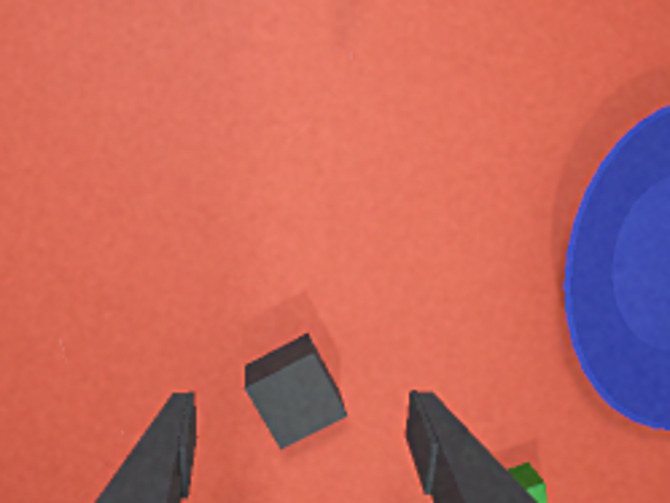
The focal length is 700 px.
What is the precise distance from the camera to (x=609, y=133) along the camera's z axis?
0.979ft

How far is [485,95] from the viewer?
290mm

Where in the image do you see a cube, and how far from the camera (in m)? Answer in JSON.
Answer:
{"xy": [294, 391], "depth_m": 0.268}

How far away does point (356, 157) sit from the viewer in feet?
0.944

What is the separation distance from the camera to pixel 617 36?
0.959ft

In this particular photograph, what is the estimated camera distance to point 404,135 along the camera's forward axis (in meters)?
0.289

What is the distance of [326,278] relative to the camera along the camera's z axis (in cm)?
29.4
